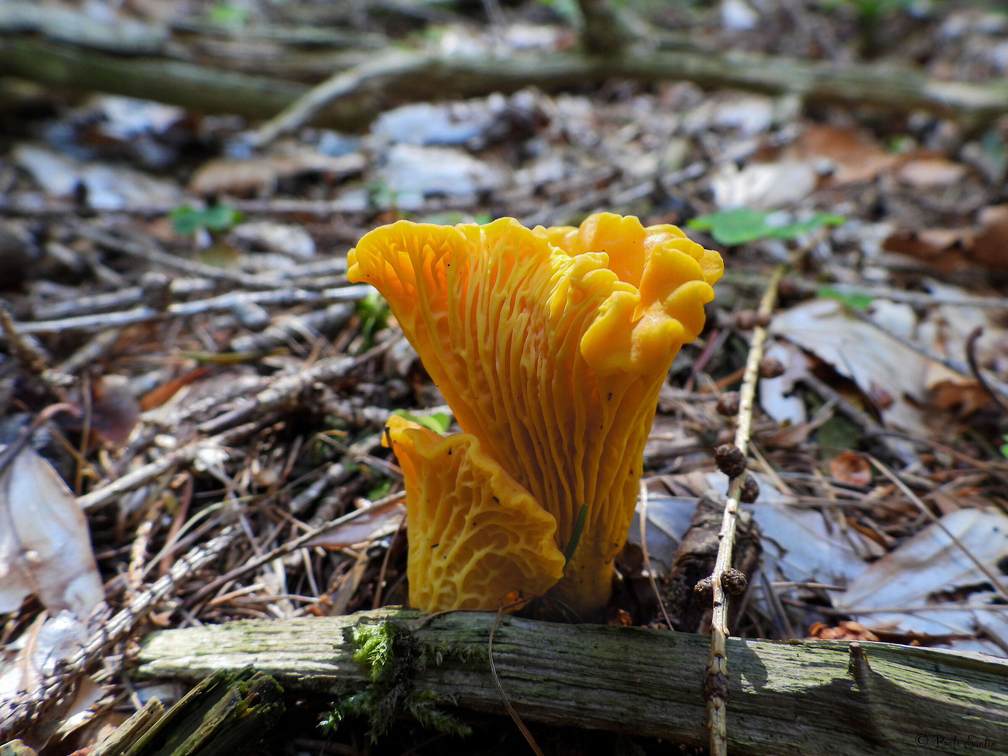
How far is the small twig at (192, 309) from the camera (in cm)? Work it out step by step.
Endpoints: (15, 327), (373, 288)
Actual size: about 14.9 cm
Size in the image = sqrt((373 - 15)^2 + (327 - 288)^2) = 360 px
Focal length: about 700 px
Depth = focal length * actual size / size in the image = 700 * 14.9 / 360 = 29.0 cm
